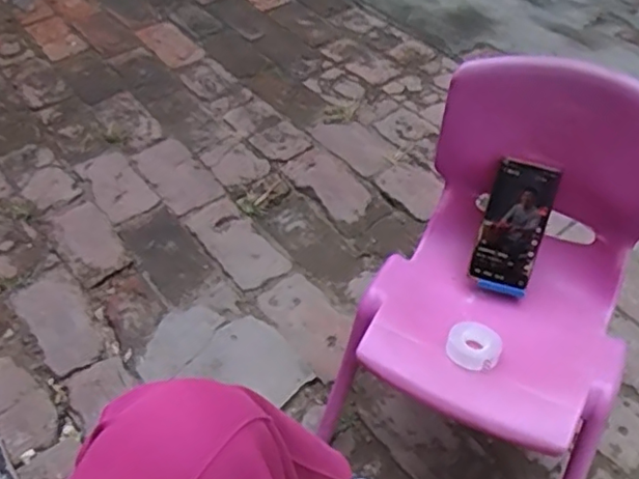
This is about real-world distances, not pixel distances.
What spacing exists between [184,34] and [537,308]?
3.927ft

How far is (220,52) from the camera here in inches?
60.71

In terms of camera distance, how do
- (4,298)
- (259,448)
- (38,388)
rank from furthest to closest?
(4,298) → (38,388) → (259,448)

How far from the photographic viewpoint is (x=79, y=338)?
3.495ft

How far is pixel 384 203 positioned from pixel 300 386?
41.4 centimetres

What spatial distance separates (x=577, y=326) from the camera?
2.435ft

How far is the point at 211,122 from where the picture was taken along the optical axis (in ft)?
4.569

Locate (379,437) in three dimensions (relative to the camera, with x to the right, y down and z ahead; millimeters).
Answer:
(87, 289, 908)

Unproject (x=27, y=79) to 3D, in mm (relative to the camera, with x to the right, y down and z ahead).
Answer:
(-712, -391, 1514)

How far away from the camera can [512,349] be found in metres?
0.720

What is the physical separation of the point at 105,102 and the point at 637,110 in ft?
3.878

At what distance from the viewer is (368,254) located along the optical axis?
3.758ft

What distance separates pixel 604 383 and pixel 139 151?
103.4 cm

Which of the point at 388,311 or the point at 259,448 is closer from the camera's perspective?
the point at 259,448

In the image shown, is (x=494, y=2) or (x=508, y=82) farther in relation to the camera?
(x=494, y=2)

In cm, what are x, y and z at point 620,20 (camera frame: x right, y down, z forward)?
(79.8, -58.1, 164.7)

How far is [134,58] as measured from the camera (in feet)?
5.040

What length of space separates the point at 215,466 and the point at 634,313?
85.1 centimetres

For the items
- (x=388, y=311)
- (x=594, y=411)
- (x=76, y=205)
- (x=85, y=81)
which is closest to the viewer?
(x=594, y=411)

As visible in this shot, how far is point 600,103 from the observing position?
66.2cm

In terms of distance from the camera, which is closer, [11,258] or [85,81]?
[11,258]

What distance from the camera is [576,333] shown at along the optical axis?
0.735 m

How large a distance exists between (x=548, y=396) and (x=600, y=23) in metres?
1.304
